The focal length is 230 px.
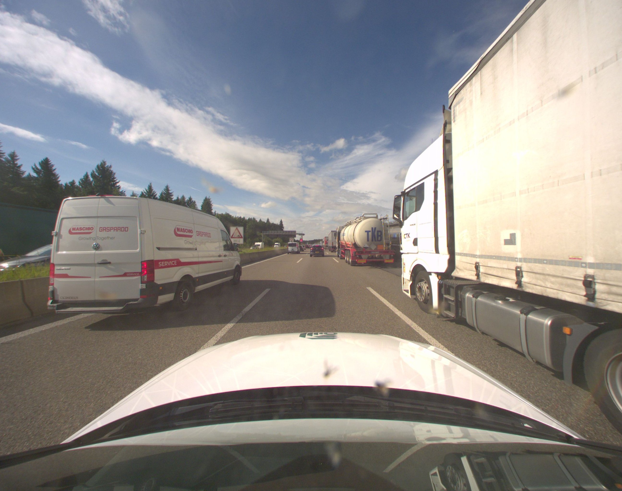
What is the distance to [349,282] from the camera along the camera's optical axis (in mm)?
9320

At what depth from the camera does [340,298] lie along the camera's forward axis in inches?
257

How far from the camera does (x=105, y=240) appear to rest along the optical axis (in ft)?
12.7

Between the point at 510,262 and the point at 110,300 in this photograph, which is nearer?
the point at 510,262

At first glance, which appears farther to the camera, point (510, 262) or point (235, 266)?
point (235, 266)

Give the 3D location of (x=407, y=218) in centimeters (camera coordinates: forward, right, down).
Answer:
(592, 234, -65)

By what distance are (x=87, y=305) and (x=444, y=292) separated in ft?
20.2

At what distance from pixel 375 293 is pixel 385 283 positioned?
181cm

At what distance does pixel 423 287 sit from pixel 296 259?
65.3 feet

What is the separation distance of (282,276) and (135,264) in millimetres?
7375

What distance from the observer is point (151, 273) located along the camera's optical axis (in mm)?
4439

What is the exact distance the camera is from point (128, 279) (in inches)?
156

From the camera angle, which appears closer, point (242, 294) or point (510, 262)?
point (510, 262)

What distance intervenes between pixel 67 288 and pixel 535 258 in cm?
653

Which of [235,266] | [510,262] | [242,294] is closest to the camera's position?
[510,262]

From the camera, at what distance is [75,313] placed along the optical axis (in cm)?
375

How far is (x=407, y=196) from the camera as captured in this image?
6.18m

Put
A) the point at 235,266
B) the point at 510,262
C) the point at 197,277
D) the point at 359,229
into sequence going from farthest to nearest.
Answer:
1. the point at 359,229
2. the point at 235,266
3. the point at 197,277
4. the point at 510,262

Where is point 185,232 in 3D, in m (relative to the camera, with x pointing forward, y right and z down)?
(5.78, -3.22, -0.28)

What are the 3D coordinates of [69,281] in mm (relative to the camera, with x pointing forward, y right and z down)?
(3773, -3983, 605)

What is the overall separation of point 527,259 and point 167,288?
19.4ft

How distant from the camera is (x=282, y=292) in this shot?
743cm

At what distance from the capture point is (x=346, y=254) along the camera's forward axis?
1932 centimetres
